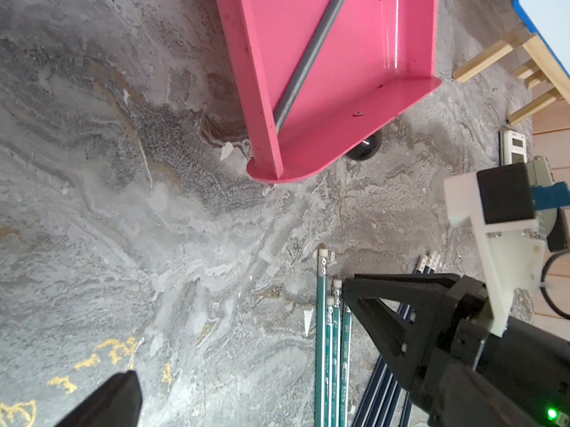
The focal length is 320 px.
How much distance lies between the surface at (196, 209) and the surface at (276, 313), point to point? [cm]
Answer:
I'd say 8.9 cm.
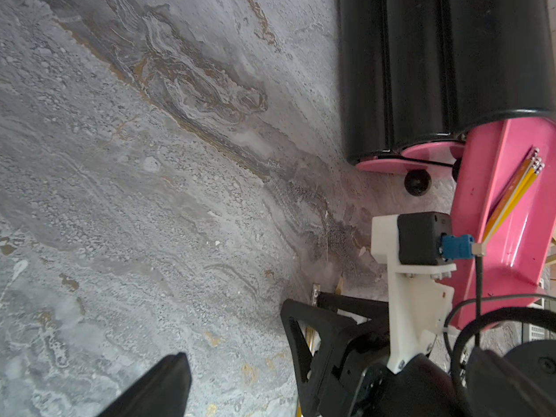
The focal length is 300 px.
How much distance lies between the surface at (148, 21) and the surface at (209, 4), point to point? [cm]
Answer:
I'd say 5.2 cm.
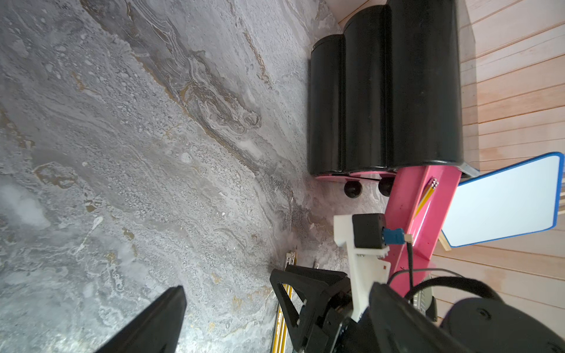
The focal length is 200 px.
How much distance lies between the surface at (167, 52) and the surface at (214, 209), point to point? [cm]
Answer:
I'd say 15.6 cm.
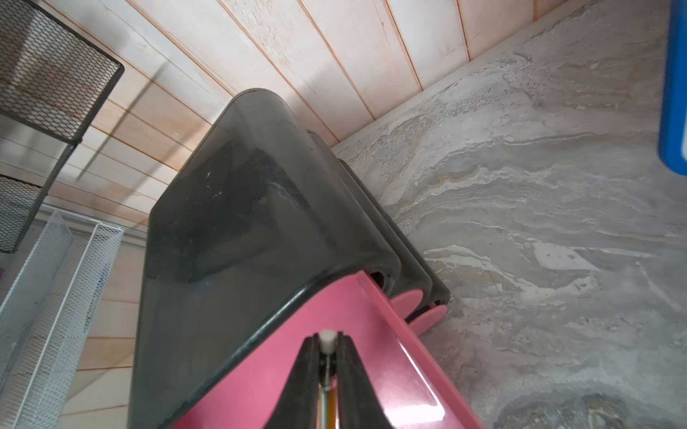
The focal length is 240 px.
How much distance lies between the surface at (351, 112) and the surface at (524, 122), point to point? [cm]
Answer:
I'd say 22.3 cm.
